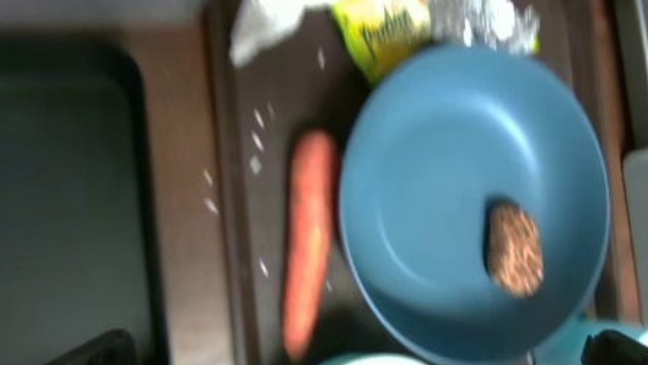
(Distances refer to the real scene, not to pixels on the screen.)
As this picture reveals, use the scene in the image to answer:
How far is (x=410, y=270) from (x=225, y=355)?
13.1 cm

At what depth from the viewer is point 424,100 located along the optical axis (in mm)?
312

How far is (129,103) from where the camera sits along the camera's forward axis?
27.6cm

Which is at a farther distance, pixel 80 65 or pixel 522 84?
pixel 522 84

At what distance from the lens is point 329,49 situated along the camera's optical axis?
0.314 metres

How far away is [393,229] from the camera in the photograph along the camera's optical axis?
0.318m

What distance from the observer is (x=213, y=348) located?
0.281 metres

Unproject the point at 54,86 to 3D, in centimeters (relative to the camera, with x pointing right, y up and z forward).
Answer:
(-14.5, 5.2, 26.6)

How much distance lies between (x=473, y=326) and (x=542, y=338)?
0.045 metres

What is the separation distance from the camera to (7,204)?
0.841ft

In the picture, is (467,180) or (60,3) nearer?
(60,3)

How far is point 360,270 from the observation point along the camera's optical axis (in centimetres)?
28.6

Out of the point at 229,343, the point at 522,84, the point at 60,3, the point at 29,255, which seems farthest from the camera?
the point at 522,84

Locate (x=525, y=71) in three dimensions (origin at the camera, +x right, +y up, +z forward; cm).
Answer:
(13.5, 7.4, 30.5)

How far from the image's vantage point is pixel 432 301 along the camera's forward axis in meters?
0.319

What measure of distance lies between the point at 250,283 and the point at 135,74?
0.133 m

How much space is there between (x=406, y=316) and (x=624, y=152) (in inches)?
10.06

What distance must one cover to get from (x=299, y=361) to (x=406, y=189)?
0.132 metres

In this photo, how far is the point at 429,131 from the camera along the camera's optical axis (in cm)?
32.5

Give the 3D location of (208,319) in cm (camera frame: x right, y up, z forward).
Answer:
(-6.7, -8.0, 28.1)

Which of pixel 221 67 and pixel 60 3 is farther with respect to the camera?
pixel 221 67

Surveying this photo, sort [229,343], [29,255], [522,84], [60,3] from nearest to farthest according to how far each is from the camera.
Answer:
[60,3]
[29,255]
[229,343]
[522,84]
